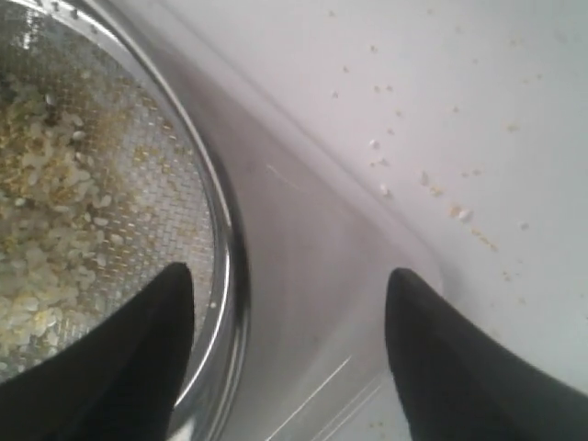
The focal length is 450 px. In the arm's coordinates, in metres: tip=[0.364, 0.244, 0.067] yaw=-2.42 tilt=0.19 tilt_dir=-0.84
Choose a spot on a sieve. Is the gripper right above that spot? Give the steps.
Sieve: at (83, 243)
Going straight down, the gripper lands at: (289, 265)
Error right in the picture ≈ -0.073 m
Error up in the picture ≈ 0.008 m
Picture right, in the arm's axes = (cos(yaw), sin(yaw)) = (cos(-2.42), sin(-2.42)) = (-0.751, -0.661)
Picture up, in the arm's axes = (-sin(yaw), cos(yaw)) = (0.661, -0.751)
Move = error right · picture right + error up · picture up = -0.073 · (-0.751, -0.661) + 0.008 · (0.661, -0.751) = (0.060, 0.042) m
Goal = tip + move = (0.364, 0.244) + (0.060, 0.042) = (0.424, 0.286) m
Distance to move = √(0.060² + 0.042²) = 0.073 m
Lined up (within 0.02 m)? 0.073 ≥ 0.02, so no
